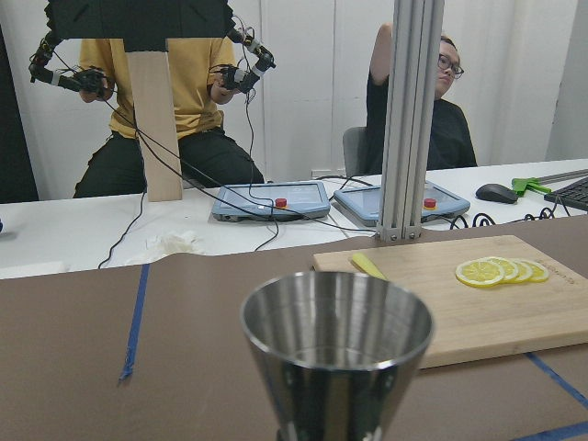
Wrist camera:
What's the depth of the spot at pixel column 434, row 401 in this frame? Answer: 381 mm
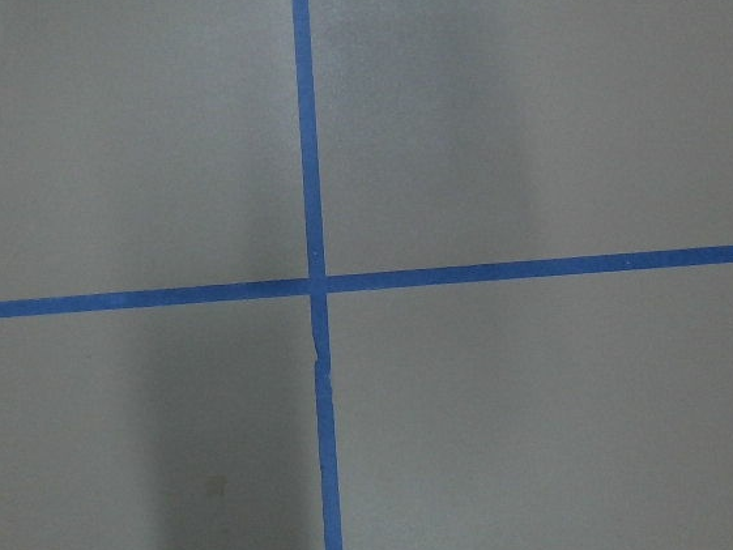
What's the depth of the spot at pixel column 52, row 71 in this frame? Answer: 374 mm
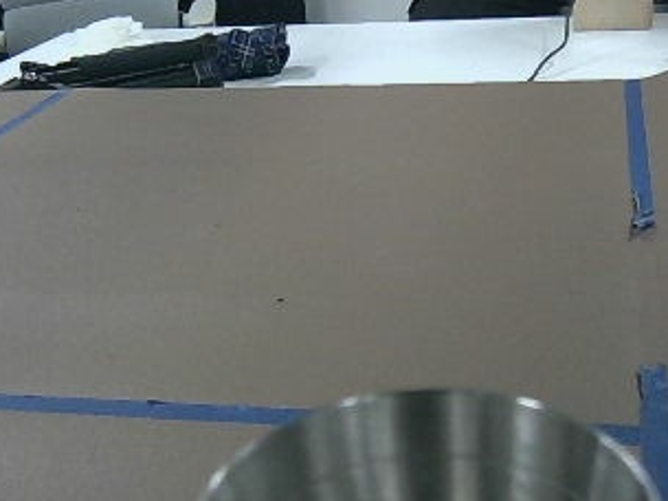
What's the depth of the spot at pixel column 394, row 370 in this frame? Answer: 357 mm
